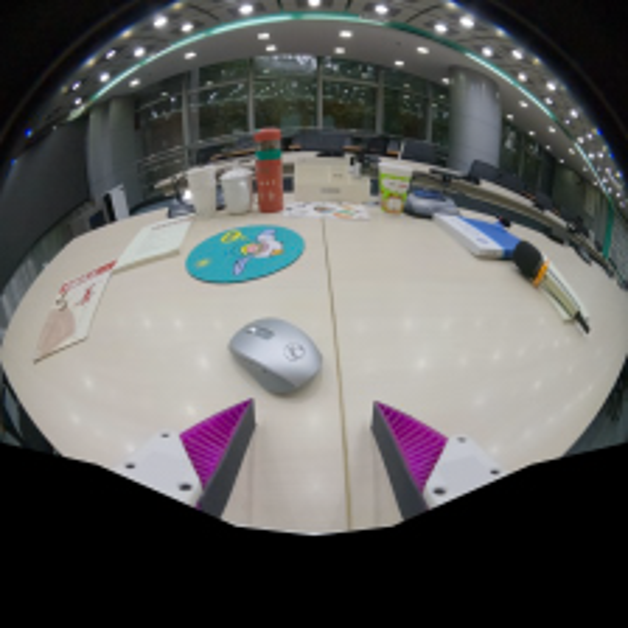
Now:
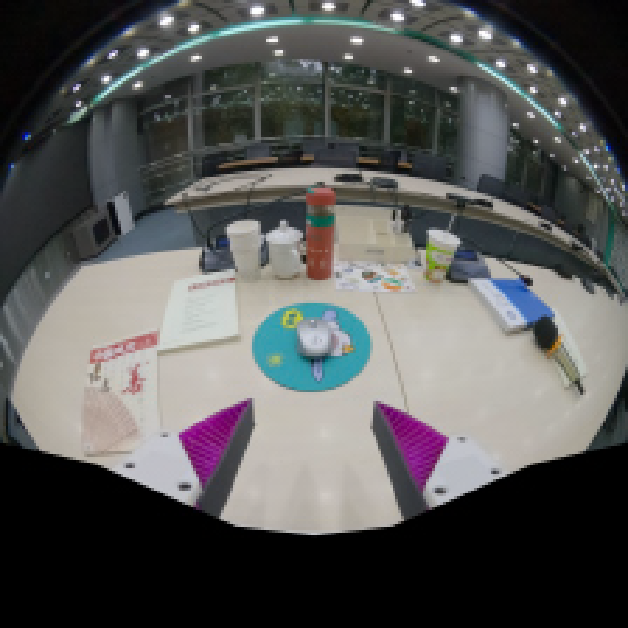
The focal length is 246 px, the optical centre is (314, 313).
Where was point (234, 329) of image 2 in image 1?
[175, 246]
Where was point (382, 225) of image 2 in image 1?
[340, 170]
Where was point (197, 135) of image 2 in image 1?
[193, 131]
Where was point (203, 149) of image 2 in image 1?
[197, 144]
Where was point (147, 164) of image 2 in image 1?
[143, 158]
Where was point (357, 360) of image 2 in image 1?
[283, 259]
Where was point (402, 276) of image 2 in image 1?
[357, 210]
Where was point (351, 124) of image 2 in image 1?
[348, 119]
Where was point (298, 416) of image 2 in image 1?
[206, 302]
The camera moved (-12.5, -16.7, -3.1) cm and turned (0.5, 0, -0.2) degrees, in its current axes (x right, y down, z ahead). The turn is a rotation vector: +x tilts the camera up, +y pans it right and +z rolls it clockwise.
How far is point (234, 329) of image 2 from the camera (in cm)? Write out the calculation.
Match in image 1: (175, 246)
Lens distortion: too large to triangulate
Depth ≈ 46.6 cm
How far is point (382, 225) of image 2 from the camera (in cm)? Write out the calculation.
Match in image 1: (340, 170)
Lens distortion: too large to triangulate
Depth ≈ 69.8 cm
